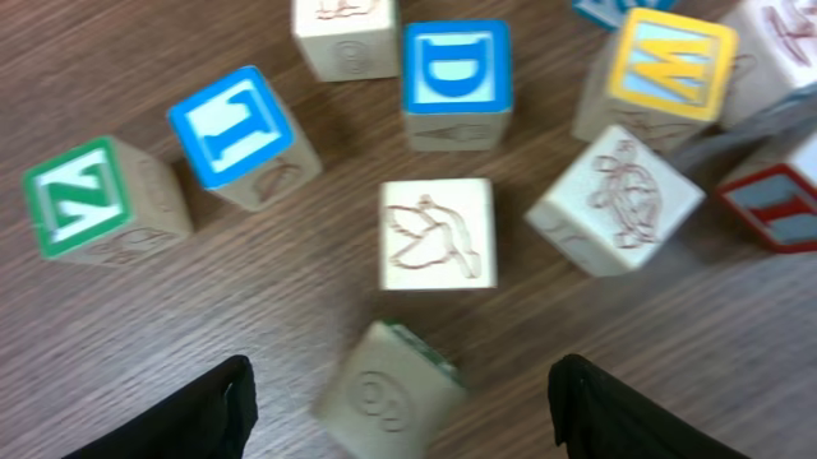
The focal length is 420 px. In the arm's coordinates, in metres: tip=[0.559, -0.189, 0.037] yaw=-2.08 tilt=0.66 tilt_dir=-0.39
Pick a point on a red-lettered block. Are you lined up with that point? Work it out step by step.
Red-lettered block: at (767, 190)
Where the gripper would land if lowered straight down: (410, 370)
Error right in the image ≈ 0.102 m
Error up in the image ≈ 0.050 m
Image right, in the arm's axes = (cos(yaw), sin(yaw)) = (cos(-2.08), sin(-2.08)) = (-0.487, -0.873)
Image up, in the arm's axes = (-sin(yaw), cos(yaw)) = (0.873, -0.487)
Move = error right * image right + error up * image up = 0.102 * (-0.487, -0.873) + 0.050 * (0.873, -0.487) = (-0.006, -0.113) m
Goal = tip + move = (0.559, -0.189) + (-0.006, -0.113) = (0.553, -0.302) m
Distance to move = sqrt((-0.006)^2 + (-0.113)^2) = 0.113 m
Lined up (within 0.02 m)? 0.113 >= 0.02, so no
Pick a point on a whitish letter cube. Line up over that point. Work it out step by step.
Whitish letter cube: at (253, 158)
Where the gripper would land if lowered straight down: (410, 370)
Error right in the image ≈ -0.046 m
Error up in the image ≈ 0.058 m
Image right, in the arm's axes = (cos(yaw), sin(yaw)) = (cos(-2.08), sin(-2.08)) = (-0.487, -0.873)
Image up, in the arm's axes = (-sin(yaw), cos(yaw)) = (0.873, -0.487)
Move = error right * image right + error up * image up = -0.046 * (-0.487, -0.873) + 0.058 * (0.873, -0.487) = (0.073, 0.012) m
Goal = tip + move = (0.559, -0.189) + (0.073, 0.012) = (0.632, -0.177) m
Distance to move = sqrt(0.073^2 + 0.012^2) = 0.074 m
Lined up before the move (within 0.02 m)? 0.074 >= 0.02, so no
